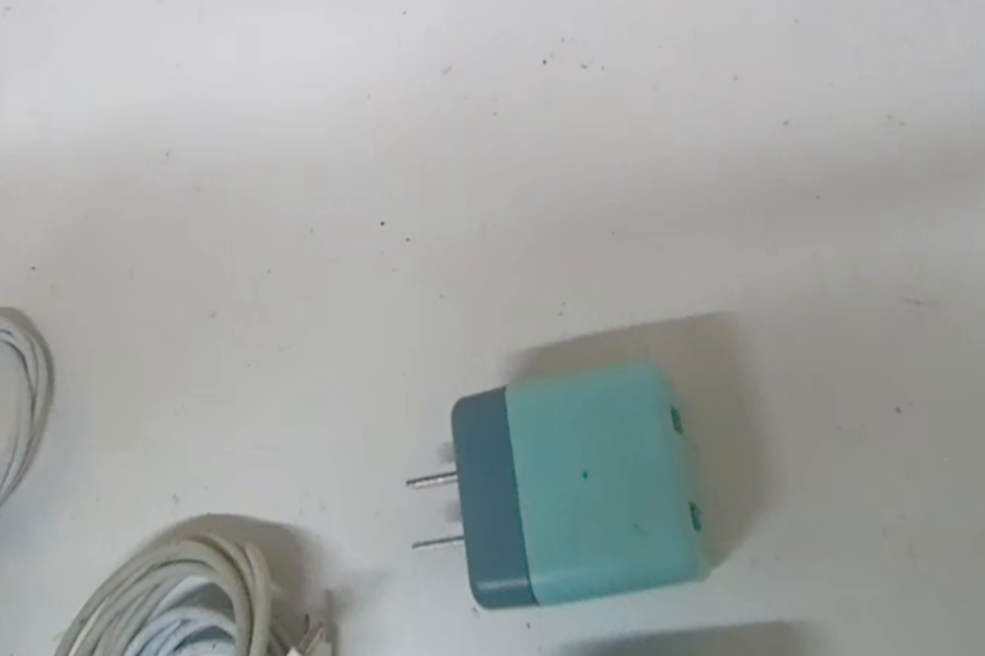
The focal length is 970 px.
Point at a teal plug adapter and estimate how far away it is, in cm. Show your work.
Pixel: (570, 450)
Edges: (461, 505), (694, 466)
Size in pixels = sqrt((694 - 461)^2 + (505 - 466)^2) = 236 px
True size: about 4.7 cm
Depth = focal length * true size / size in pixels = 970 * 4.7 / 236 = 19.3 cm
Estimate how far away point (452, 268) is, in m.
0.251
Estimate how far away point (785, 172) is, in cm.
22.1
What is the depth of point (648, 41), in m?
0.246
